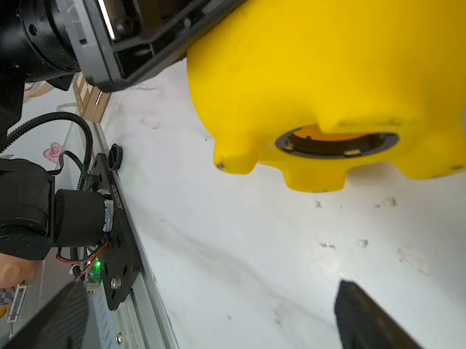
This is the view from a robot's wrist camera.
<question>Tell me how far the end effector's fingertips are from the yellow piggy bank near (349, 31). A rough figure will do.</question>
<answer>85 millimeters</answer>
